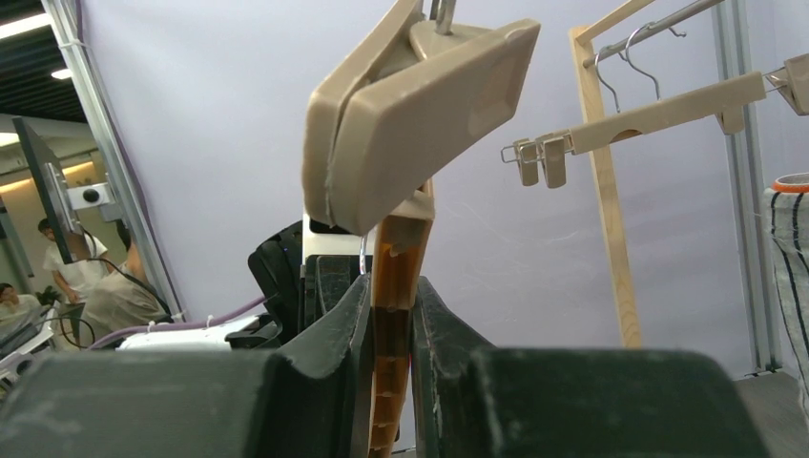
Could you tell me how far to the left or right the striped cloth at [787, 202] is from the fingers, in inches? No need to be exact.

right 6

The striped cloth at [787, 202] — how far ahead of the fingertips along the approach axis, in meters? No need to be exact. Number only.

0.03

